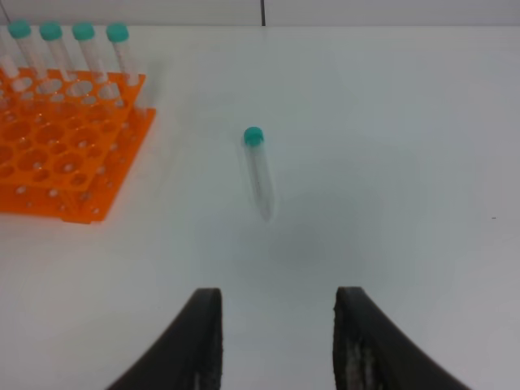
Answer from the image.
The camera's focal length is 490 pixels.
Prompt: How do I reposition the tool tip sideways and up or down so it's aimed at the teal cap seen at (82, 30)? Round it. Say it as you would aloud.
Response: Sixteen centimetres to the left, three centimetres up

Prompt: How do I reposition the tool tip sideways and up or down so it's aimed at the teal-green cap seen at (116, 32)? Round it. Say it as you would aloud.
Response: Thirteen centimetres to the left, three centimetres up

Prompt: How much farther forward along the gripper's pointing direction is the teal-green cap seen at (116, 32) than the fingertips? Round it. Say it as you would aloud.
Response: Forty centimetres

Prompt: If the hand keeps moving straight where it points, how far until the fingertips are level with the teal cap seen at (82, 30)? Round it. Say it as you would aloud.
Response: Forty-one centimetres

